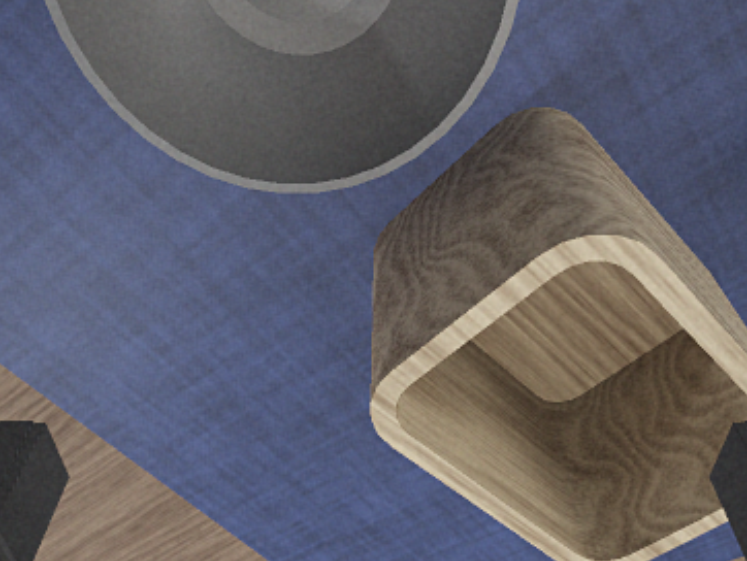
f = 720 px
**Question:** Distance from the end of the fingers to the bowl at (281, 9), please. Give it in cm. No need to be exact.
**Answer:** From the fingertips, the distance to the bowl comes to 16 cm.

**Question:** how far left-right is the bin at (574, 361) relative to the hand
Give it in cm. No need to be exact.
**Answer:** The TCP must translate sideways to align with the bin, by 8 cm to the right.

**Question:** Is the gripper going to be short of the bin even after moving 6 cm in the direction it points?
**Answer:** yep

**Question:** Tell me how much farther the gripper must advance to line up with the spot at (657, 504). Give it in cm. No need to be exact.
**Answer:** Along the gripper's pointing direction, the spot at (657, 504) lies ahead of the fingertips by 8 cm.

